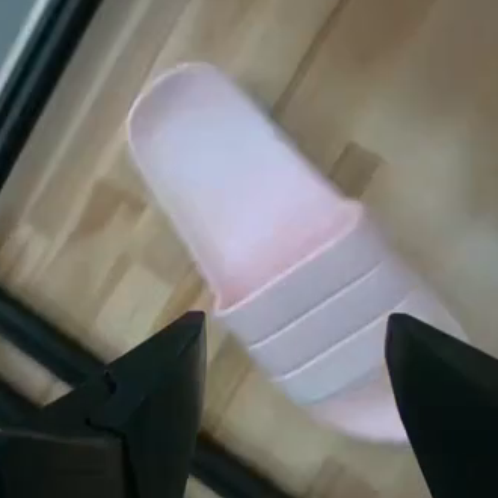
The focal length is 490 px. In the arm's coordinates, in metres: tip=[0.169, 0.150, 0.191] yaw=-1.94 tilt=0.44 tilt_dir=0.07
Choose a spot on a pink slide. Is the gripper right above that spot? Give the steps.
Pink slide: at (307, 278)
Spot straight below the gripper: (331, 297)
Gap right in the image ~ -0.013 m
Gap up in the image ~ 0.010 m
Image right, in the arm's axes = (cos(yaw), sin(yaw)) = (cos(-1.94), sin(-1.94)) = (-0.361, -0.933)
Image up, in the arm's axes = (-sin(yaw), cos(yaw)) = (0.933, -0.361)
Move = gap right * image right + gap up * image up = -0.013 * (-0.361, -0.933) + 0.010 * (0.933, -0.361) = (0.014, 0.009) m
Goal = tip + move = (0.169, 0.150) + (0.014, 0.009) = (0.183, 0.159) m
Distance to move = sqrt(0.014**2 + 0.009**2) = 0.017 m
Lined up (within 0.02 m)? 0.017 < 0.02, so yes
